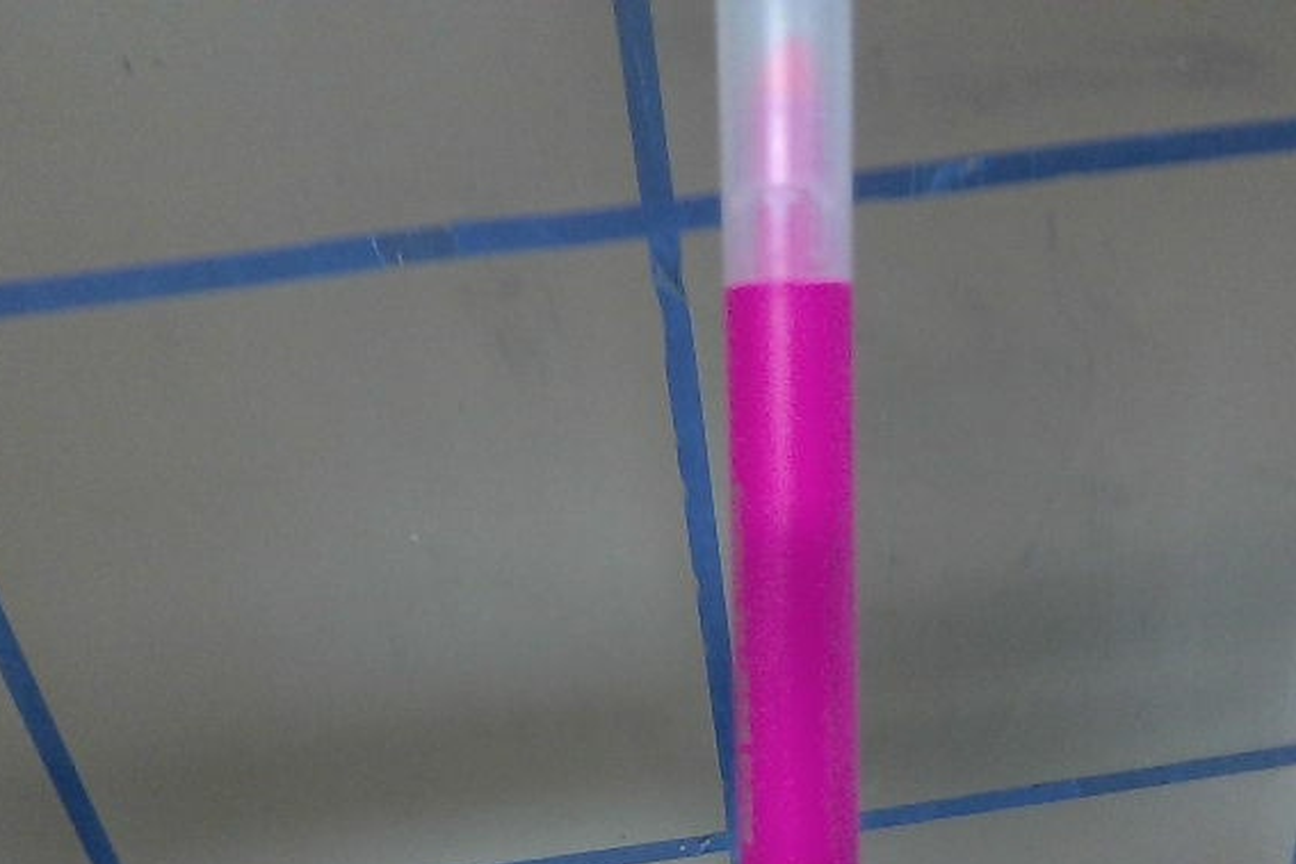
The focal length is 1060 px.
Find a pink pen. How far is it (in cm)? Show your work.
Pixel: (783, 46)
Edge pixels: (736, 525), (853, 524)
Size in pixels = sqrt((853 - 736)**2 + (525 - 524)**2) = 117 px
True size ~ 1.4 cm
Depth = focal length * true size / size in pixels = 1060 * 1.4 / 117 = 12.7 cm
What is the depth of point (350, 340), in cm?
32.6
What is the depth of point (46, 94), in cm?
29.0
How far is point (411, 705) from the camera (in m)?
0.383
